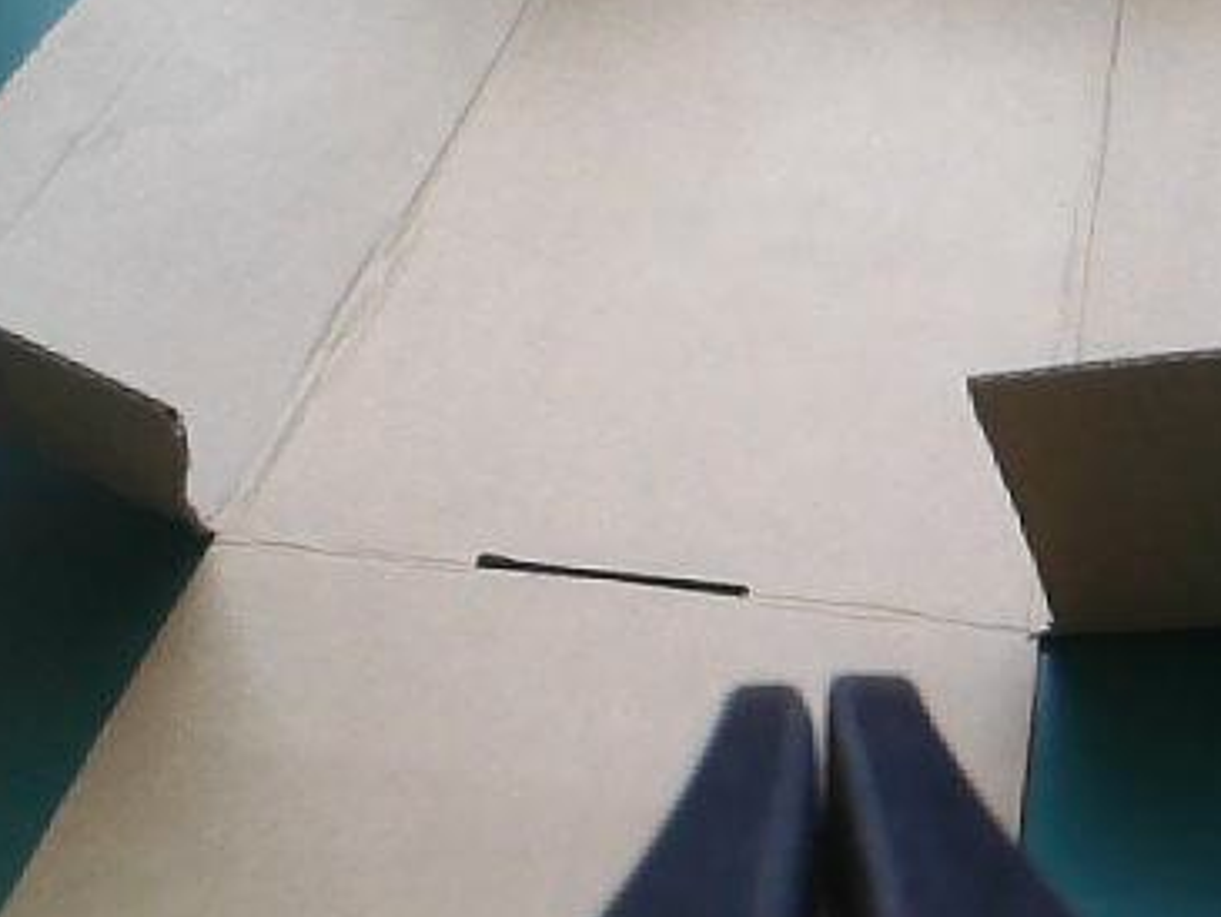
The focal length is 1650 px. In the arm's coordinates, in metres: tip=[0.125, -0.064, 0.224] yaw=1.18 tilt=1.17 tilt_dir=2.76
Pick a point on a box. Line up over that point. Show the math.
Box: at (750, 249)
Spot straight below the gripper: below the image
Error right in the image ≈ -0.018 m
Error up in the image ≈ 0.258 m
Image right, in the arm's axes = (cos(yaw), sin(yaw)) = (cos(1.18), sin(1.18)) = (0.381, 0.925)
Image up, in the arm's axes = (-sin(yaw), cos(yaw)) = (-0.925, 0.381)
Move = error right × image right + error up × image up = -0.018 × (0.381, 0.925) + 0.258 × (-0.925, 0.381) = (-0.246, 0.082) m
Goal = tip + move = (0.125, -0.064) + (-0.246, 0.082) = (-0.121, 0.018) m
Length of the move = √((-0.246)² + 0.082²) = 0.259 m
Lined up before the move (within 0.02 m)? 0.259 ≥ 0.02, so no
